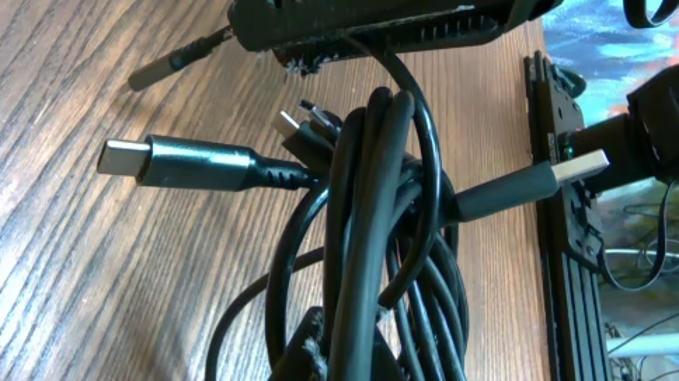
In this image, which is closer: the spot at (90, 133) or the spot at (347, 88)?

spot at (90, 133)

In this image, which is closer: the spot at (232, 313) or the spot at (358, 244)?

spot at (358, 244)

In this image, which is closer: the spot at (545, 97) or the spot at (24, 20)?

spot at (24, 20)

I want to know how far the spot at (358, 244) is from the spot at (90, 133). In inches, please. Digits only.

6.2

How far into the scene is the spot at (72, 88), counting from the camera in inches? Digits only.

7.4

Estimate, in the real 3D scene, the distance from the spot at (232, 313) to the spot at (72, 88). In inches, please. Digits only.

4.5

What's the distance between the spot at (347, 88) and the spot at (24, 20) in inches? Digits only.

7.0

